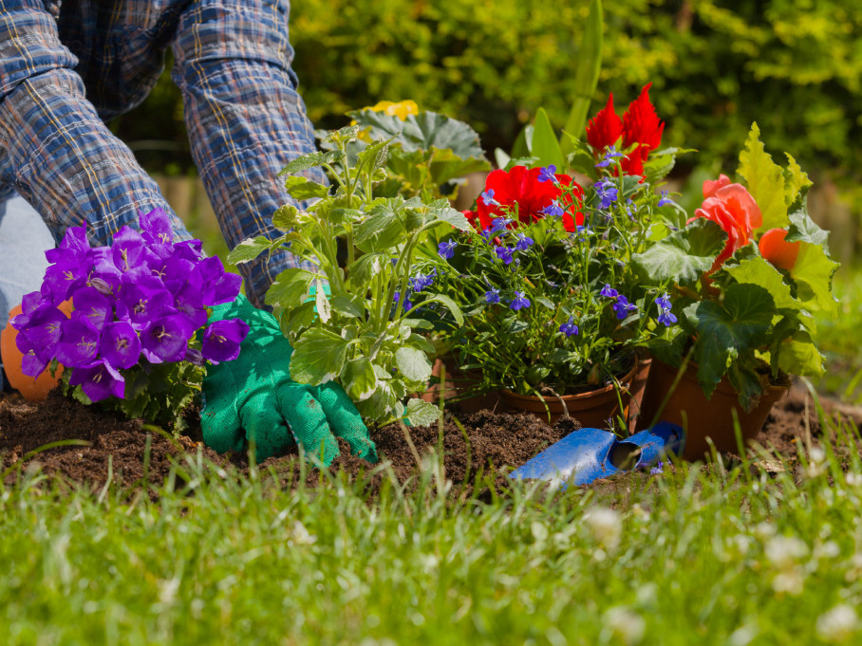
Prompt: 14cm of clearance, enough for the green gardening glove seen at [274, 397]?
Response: Yes.

